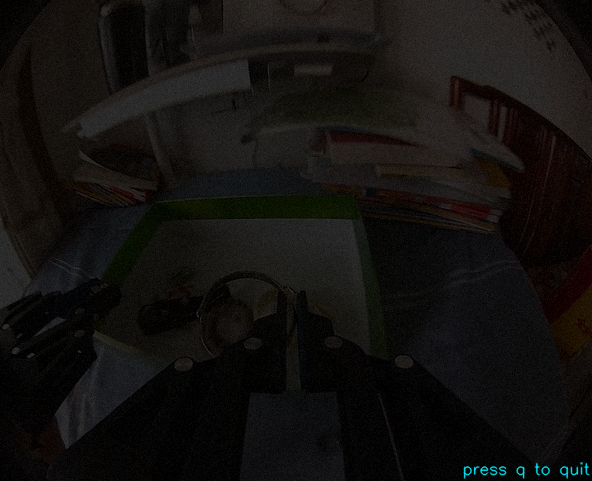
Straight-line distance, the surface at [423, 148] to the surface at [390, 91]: 179 mm.
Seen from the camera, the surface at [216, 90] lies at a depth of 164 mm.
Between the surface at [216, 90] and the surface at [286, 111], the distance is 106 mm.
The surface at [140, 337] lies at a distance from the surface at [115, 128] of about 571 mm.
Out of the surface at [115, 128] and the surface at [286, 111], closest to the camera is the surface at [286, 111].
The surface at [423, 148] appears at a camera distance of 213 mm.
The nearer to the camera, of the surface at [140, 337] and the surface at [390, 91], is the surface at [140, 337].
